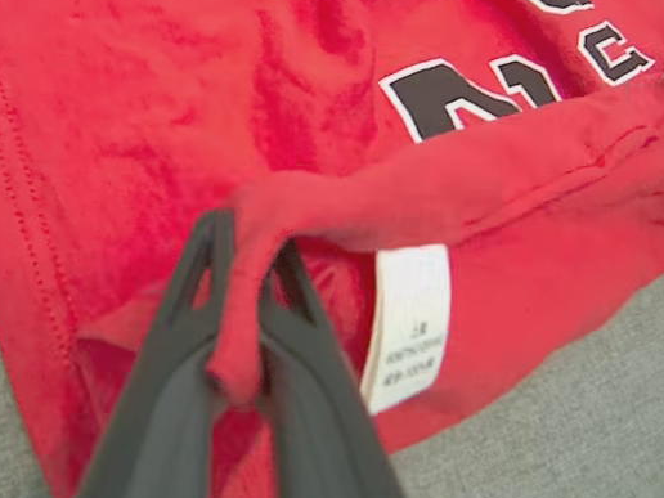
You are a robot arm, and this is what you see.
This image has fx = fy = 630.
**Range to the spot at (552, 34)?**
24.4 centimetres

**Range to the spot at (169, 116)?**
16.0 centimetres

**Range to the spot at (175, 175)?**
15.4 centimetres

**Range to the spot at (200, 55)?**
17.3 centimetres

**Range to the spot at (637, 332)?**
23.6 centimetres

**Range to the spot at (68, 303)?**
13.4 centimetres

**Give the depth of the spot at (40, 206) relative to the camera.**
13.7 centimetres

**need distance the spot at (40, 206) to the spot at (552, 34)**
19.7 centimetres

